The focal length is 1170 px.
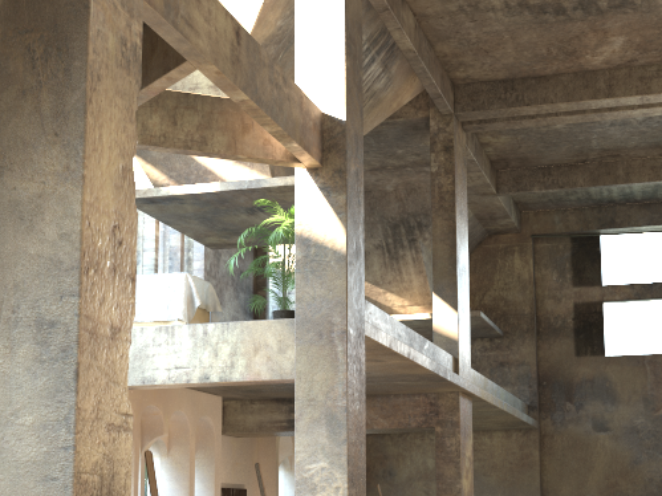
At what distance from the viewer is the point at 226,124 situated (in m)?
13.0

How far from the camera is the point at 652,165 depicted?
25.0 meters

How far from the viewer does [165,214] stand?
17.3m

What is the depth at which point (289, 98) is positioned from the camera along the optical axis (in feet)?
40.8

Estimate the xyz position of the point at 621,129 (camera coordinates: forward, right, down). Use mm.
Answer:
(23275, 5820, -2372)

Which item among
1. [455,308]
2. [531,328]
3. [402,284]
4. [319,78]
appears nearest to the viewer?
[319,78]

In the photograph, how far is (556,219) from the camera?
29.2m

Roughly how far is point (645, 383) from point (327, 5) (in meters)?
17.2

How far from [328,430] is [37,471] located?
22.7 ft

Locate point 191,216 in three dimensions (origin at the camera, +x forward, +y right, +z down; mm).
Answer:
(17421, -2048, -448)

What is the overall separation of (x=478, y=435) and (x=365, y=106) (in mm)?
11849

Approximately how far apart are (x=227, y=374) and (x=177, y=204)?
154 inches

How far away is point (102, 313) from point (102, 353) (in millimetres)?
215

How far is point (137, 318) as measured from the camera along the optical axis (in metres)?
14.8

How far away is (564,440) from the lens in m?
28.2

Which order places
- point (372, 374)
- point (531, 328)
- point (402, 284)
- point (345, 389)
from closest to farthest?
point (345, 389)
point (372, 374)
point (402, 284)
point (531, 328)

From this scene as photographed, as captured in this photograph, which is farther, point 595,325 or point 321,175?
point 595,325

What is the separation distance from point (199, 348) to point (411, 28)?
22.1 ft

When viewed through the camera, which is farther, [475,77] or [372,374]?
[475,77]

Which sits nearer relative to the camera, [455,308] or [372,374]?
[372,374]

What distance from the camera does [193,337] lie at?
13.9 meters

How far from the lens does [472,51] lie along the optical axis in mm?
19496

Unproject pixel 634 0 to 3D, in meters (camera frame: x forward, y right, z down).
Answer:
(17.57, 4.57, -3.71)
